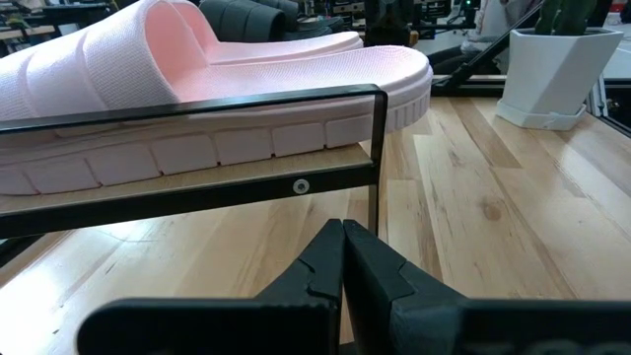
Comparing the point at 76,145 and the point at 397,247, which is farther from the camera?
the point at 397,247

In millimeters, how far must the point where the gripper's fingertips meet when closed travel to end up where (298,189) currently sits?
41

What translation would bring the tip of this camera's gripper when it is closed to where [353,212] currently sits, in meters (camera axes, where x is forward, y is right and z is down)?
(0.244, 0.029, 0.016)

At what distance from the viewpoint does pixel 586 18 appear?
0.46m

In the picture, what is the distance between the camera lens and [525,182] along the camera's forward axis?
0.39 meters

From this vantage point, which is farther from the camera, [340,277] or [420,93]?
[420,93]

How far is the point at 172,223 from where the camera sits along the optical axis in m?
0.35

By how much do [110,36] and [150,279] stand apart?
224 millimetres

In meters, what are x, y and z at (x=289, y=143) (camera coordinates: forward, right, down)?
(0.145, -0.013, -0.017)

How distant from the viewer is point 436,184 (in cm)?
39.4

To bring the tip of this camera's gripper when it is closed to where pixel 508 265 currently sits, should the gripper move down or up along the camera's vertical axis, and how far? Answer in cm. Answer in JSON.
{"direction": "down", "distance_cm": 5.7}

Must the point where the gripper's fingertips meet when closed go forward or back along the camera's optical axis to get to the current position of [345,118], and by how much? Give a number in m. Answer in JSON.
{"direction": "forward", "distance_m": 0.033}

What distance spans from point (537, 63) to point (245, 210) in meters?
0.48

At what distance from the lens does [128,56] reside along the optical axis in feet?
0.40

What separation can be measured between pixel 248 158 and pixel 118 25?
7.4 cm

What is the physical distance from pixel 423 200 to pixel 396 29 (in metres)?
0.37

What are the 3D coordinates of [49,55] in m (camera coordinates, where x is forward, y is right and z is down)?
(0.125, -0.106, -0.049)

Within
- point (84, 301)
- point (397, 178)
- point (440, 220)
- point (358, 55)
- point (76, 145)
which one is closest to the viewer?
point (76, 145)

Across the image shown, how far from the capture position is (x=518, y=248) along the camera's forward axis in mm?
299

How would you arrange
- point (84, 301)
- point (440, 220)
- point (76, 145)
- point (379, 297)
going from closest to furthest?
point (379, 297), point (76, 145), point (84, 301), point (440, 220)

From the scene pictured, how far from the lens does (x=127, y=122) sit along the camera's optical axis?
12.3cm

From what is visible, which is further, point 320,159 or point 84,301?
point 84,301

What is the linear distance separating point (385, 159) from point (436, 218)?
0.14m

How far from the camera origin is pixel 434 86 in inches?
27.44

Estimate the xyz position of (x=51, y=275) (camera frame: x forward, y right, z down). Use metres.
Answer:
(0.289, -0.243, 0.087)

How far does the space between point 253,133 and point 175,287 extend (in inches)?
7.87

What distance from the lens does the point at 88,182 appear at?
135mm
